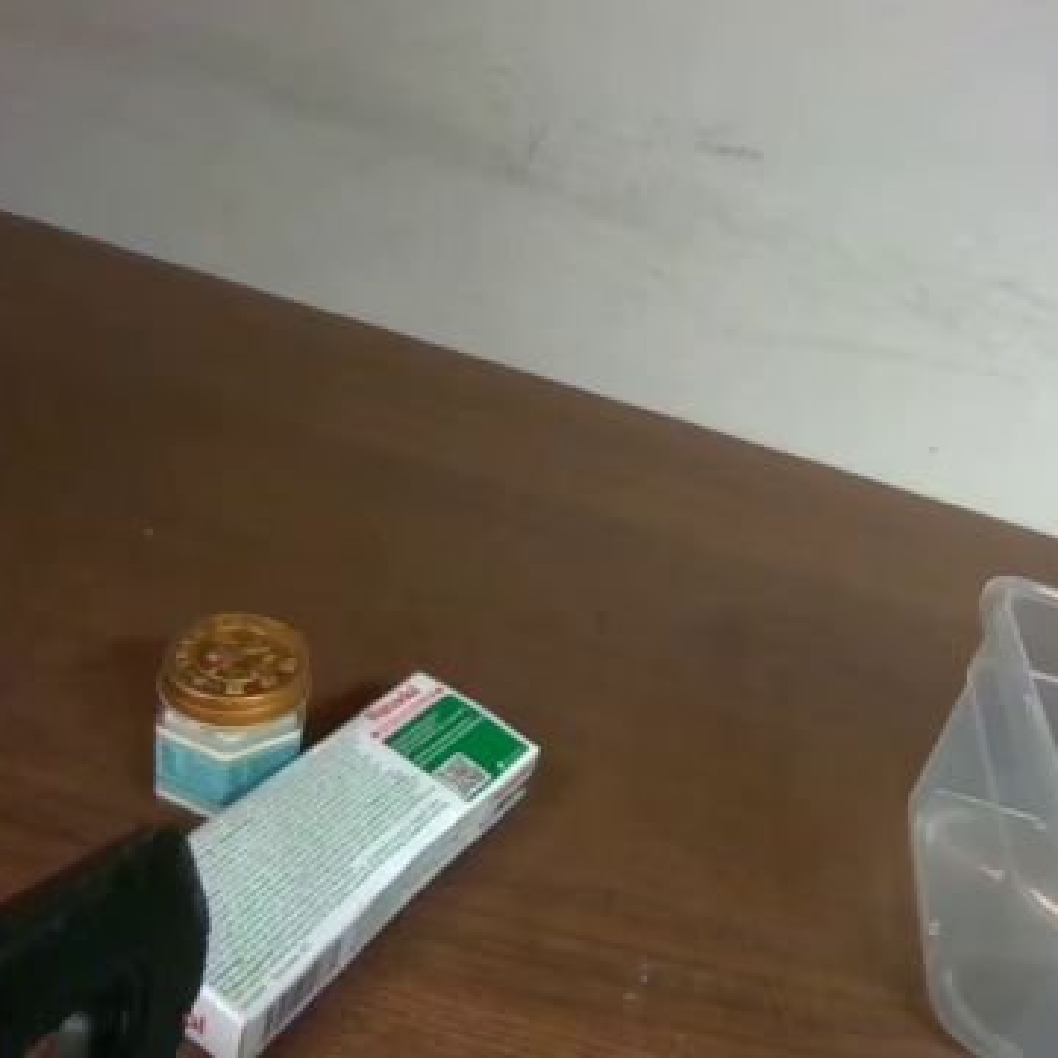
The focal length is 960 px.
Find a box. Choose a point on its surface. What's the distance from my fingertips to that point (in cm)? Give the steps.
Where the fingertips would meet: pixel (664, 869), depth ≈ 9.5 cm
Box: pixel (333, 841), depth ≈ 25.2 cm
Ahead = object depth - fingertip depth = 25.2 - 9.5 = 15.7 cm
Right of the fingertips ≈ -8.9 cm
Down from the fingertips ≈ 4.8 cm
Total distance = √(ahead² + right² + down²) = √(15.7² + (-8.9)² + 4.8²) = 18.7 cm
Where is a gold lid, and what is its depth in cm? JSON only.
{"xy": [236, 665], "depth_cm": 26.6}
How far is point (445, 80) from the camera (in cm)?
56.2
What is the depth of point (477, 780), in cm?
28.6
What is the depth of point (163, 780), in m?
0.277
